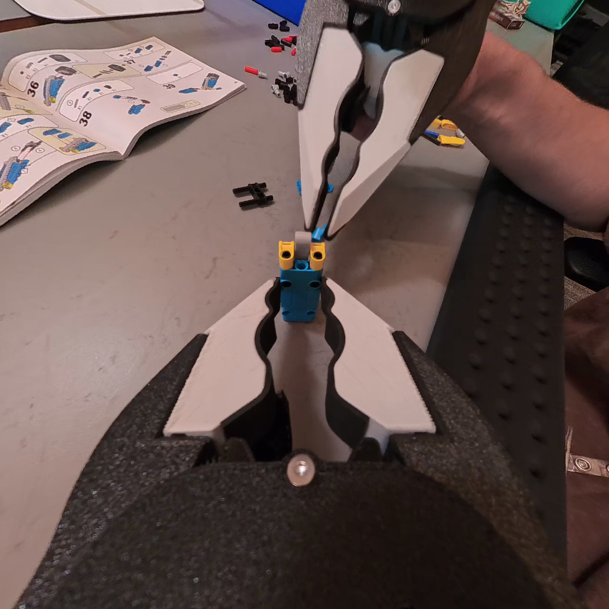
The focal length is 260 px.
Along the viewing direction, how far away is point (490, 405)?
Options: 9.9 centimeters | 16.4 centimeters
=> 16.4 centimeters
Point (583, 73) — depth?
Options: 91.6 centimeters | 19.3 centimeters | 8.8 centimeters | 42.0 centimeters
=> 91.6 centimeters
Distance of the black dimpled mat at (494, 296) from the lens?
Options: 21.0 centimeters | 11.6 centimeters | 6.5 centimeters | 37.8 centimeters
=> 21.0 centimeters
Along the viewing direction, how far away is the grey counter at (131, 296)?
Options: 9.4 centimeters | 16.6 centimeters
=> 16.6 centimeters
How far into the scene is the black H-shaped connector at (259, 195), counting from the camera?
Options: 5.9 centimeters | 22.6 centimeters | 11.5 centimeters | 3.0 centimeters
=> 22.6 centimeters
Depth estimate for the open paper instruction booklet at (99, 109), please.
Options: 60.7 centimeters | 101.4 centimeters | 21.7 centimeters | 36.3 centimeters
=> 21.7 centimeters
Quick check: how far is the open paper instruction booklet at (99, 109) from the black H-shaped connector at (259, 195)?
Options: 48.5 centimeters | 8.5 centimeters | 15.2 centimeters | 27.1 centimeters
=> 15.2 centimeters
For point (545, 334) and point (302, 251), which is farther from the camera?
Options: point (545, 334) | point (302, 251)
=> point (545, 334)
